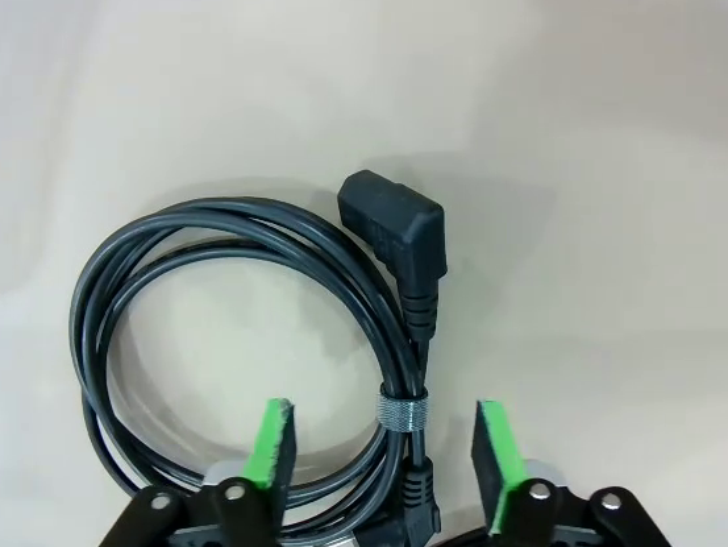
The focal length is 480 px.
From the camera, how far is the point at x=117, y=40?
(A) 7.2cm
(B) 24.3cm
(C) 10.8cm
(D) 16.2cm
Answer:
(D) 16.2cm
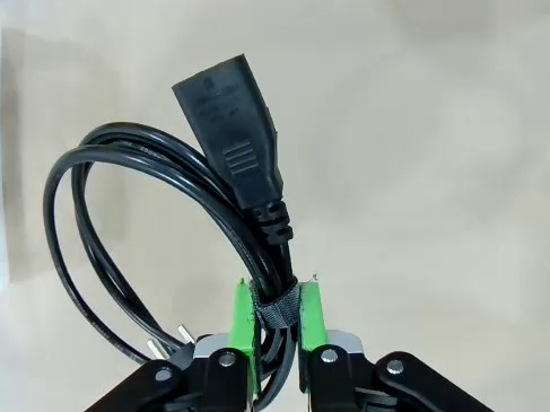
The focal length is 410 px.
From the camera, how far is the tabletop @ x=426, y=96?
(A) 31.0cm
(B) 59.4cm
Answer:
(A) 31.0cm
